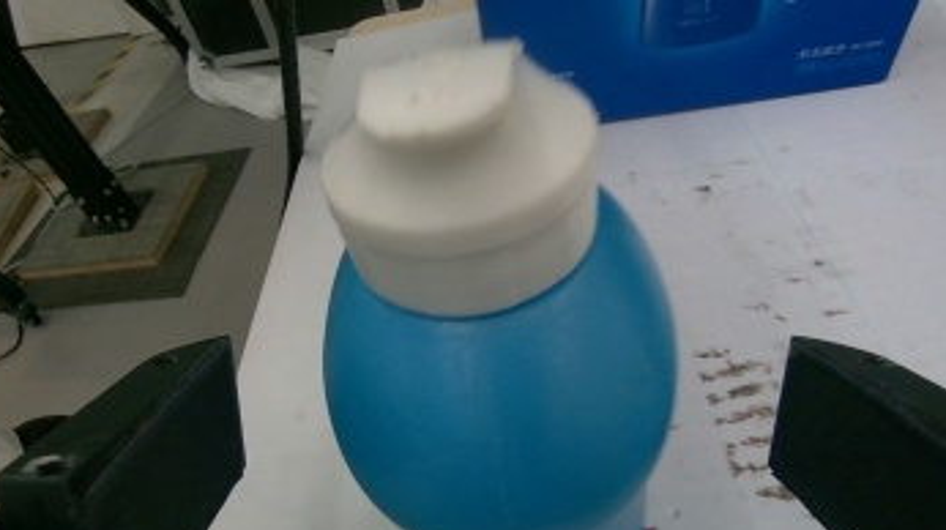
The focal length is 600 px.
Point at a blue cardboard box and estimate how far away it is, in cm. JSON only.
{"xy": [660, 56], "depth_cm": 35.5}
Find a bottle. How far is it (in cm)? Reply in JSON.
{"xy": [498, 342], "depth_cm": 7.4}
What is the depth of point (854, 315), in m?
0.262
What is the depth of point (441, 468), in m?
0.078
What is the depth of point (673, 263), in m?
0.301
